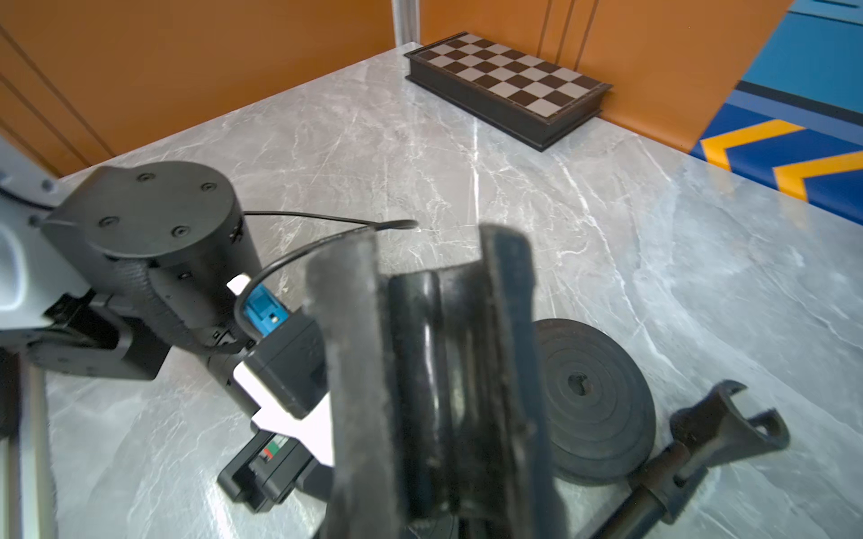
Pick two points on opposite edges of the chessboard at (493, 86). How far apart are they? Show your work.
True size ≈ 32.3 cm
Opposite edges: (408, 53), (584, 121)
Size in the image = sqrt((584 - 408)^2 + (121 - 53)^2) = 189 px
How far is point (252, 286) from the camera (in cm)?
14.9
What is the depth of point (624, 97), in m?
0.464
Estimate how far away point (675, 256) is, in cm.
31.1
